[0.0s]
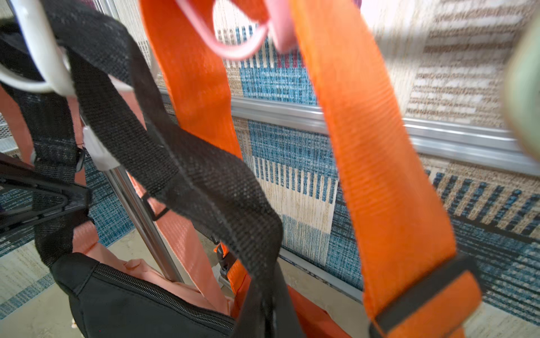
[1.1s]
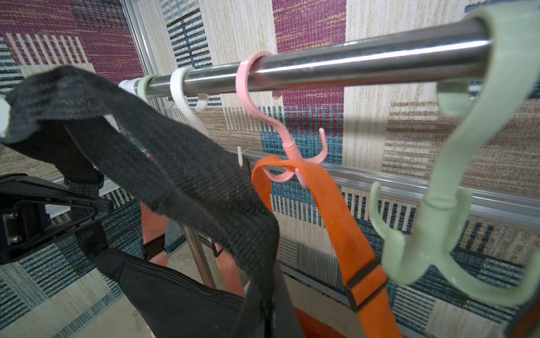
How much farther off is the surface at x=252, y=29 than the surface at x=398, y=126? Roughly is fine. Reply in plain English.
From the viewpoint, the surface at x=252, y=29 is farther than the surface at x=398, y=126 by approximately 67 mm.
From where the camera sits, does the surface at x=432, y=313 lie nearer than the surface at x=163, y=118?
no
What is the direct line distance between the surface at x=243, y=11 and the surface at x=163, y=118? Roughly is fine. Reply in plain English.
The vector from the surface at x=243, y=11 to the surface at x=163, y=118 has a length of 423 mm.
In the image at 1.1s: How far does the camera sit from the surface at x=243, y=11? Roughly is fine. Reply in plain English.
The camera is separated from the surface at x=243, y=11 by 390 mm.
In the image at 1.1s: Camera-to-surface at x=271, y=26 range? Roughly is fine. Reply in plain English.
From where the picture was taken, the surface at x=271, y=26 is about 371 mm away.
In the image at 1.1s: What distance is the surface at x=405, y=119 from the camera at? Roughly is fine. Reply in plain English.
The picture puts the surface at x=405, y=119 at a depth of 318 mm.
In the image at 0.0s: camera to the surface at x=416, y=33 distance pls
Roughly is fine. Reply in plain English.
The surface at x=416, y=33 has a depth from the camera of 217 mm.
